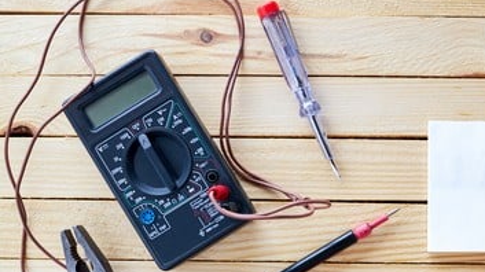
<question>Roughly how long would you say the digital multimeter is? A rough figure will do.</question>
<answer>approximately 13 cm</answer>
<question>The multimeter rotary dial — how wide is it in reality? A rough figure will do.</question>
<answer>approximately 4 cm</answer>
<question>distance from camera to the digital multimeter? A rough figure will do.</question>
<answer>approximately 75 cm</answer>
